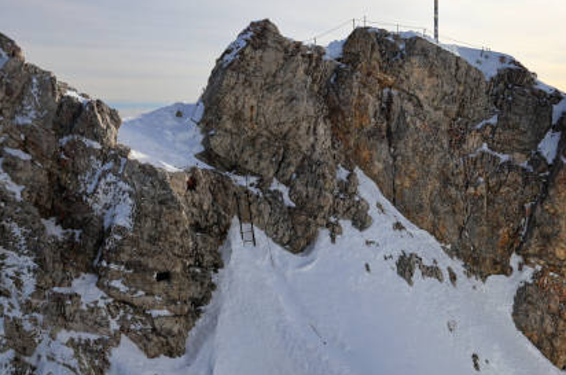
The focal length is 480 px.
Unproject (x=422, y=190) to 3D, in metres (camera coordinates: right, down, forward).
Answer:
(9.57, 0.17, 32.34)

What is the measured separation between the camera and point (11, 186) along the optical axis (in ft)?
63.3

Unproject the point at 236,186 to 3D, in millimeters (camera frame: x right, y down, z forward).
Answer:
(-2424, -90, 25442)

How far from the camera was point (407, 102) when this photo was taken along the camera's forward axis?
3257 cm

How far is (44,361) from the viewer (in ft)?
57.0

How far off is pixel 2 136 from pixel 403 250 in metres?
21.6

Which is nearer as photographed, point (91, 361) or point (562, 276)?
point (91, 361)

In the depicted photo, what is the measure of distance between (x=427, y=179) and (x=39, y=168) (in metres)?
23.7

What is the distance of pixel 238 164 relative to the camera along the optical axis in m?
26.5

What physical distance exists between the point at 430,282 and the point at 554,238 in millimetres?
10764

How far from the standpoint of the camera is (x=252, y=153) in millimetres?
26889

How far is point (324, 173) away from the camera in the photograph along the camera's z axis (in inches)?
1107

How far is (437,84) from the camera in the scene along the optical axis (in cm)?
3358

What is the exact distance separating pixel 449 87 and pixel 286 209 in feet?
54.0

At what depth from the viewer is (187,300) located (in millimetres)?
21485

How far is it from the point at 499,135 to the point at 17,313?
31.8 metres

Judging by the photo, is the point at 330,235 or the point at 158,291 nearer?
the point at 158,291

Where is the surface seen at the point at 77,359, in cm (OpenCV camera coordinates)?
(-745, 623, 1774)

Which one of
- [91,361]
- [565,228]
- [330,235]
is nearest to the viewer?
[91,361]

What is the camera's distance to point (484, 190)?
34119 mm

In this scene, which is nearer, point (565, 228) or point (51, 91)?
point (51, 91)

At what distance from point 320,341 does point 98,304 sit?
9.59m

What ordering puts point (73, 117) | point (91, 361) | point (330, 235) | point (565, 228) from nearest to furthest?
point (91, 361), point (73, 117), point (330, 235), point (565, 228)
